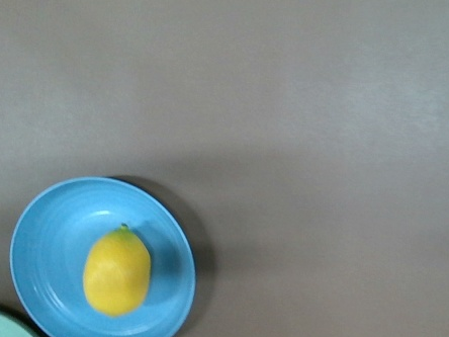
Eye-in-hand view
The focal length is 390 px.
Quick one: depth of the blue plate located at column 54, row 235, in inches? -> 16.3
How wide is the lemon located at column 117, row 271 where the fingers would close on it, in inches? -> 2.8
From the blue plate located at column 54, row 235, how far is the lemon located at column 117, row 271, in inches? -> 4.2
